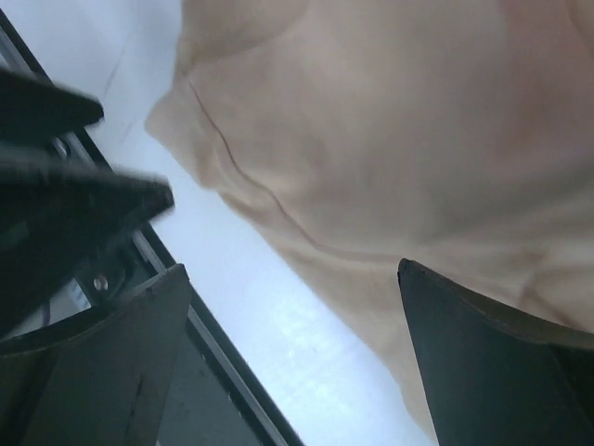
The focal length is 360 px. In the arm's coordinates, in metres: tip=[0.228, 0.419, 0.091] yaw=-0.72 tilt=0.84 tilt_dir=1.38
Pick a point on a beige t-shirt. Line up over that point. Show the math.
Beige t-shirt: pixel (376, 132)
Where the gripper would land: (356, 243)
Gap right in the picture: about 0.011 m
Gap up in the picture: about 0.060 m
Picture right, in the arm's axes = (cos(yaw), sin(yaw)) = (cos(-0.72), sin(-0.72)) = (0.752, -0.659)
Picture up, in the arm's axes = (-sin(yaw), cos(yaw)) = (0.659, 0.752)
Move = gap right * picture right + gap up * picture up = 0.011 * (0.752, -0.659) + 0.060 * (0.659, 0.752) = (0.048, 0.038) m
New position = tip + move = (0.228, 0.419) + (0.048, 0.038) = (0.276, 0.457) m
Distance to move = sqrt(0.048^2 + 0.038^2) = 0.061 m
Lined up to begin with (within 0.02 m)? 0.061 >= 0.02, so no
